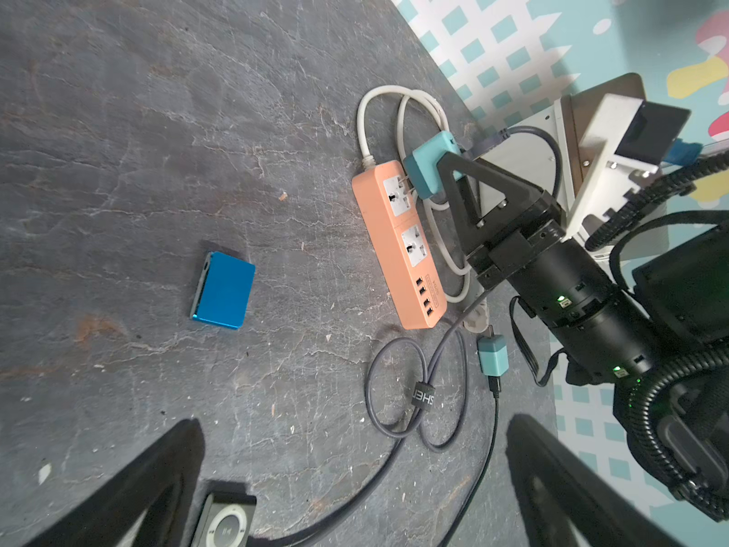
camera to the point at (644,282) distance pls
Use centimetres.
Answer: 21.8 centimetres
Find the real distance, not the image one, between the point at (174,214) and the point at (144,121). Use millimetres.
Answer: 53 millimetres
